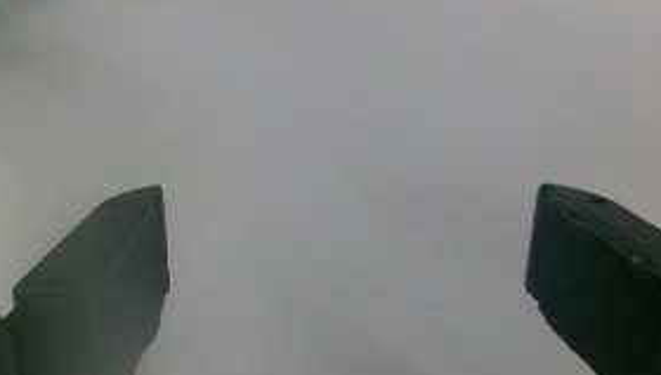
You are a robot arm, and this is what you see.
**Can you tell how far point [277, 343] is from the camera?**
0.165 m

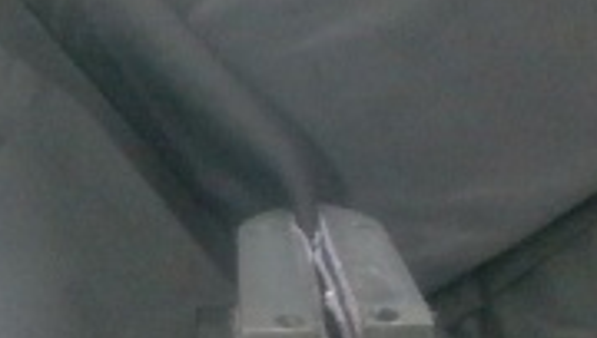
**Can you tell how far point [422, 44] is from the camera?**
0.163 m

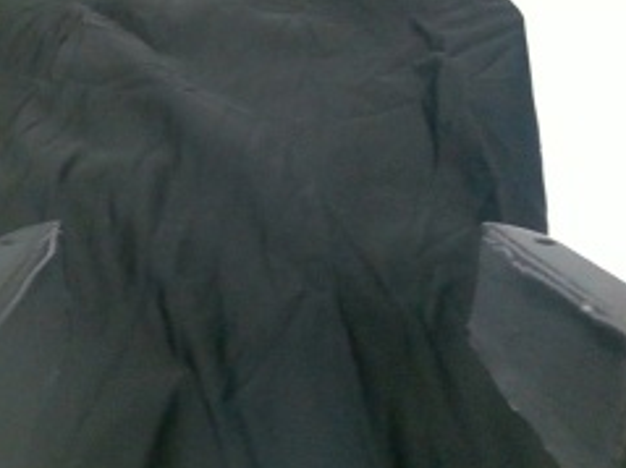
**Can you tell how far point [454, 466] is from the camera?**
0.144 m

